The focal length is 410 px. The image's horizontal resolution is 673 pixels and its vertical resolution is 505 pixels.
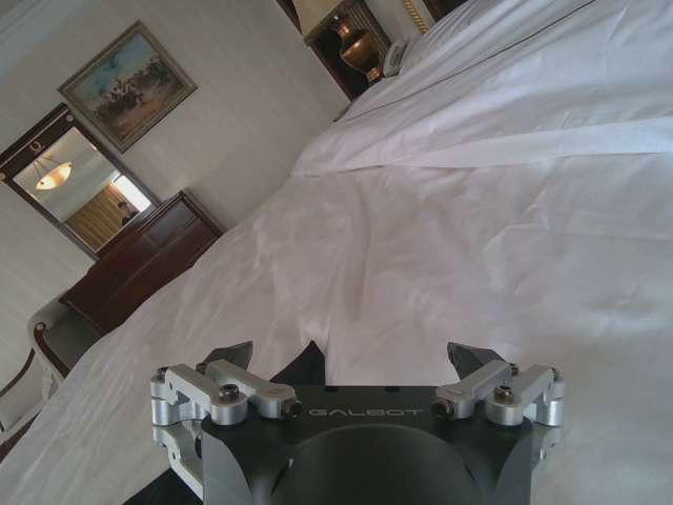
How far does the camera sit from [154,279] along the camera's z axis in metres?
3.078

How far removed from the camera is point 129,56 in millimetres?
3130

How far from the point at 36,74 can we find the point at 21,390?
2.470 m

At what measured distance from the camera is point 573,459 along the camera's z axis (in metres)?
0.207

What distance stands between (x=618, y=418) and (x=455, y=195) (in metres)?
0.357

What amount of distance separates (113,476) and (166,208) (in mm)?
2693

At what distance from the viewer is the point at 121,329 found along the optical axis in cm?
145.4

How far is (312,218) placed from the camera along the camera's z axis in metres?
0.866

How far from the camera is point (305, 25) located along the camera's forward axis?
7.278 ft

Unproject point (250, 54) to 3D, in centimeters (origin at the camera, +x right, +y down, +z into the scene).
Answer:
(-66.5, -165.6, 335.0)

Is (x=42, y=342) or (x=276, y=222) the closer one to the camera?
(x=276, y=222)

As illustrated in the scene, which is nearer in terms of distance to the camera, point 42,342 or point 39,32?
point 42,342

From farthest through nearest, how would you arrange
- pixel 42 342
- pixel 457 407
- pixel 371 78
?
pixel 42 342
pixel 371 78
pixel 457 407

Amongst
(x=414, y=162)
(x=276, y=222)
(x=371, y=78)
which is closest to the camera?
(x=414, y=162)

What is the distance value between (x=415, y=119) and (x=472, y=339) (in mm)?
481

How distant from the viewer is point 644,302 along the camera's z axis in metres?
0.246

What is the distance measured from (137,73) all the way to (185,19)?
564 mm

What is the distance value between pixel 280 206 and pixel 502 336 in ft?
3.250

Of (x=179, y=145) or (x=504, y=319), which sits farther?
(x=179, y=145)

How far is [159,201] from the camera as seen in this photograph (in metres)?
3.386

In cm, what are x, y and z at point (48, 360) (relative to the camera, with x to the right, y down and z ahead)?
(-188.4, 69.2, 271.4)

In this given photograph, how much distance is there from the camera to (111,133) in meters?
3.199

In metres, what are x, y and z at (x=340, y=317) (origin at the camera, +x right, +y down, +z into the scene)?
(0.009, 0.065, 0.441)
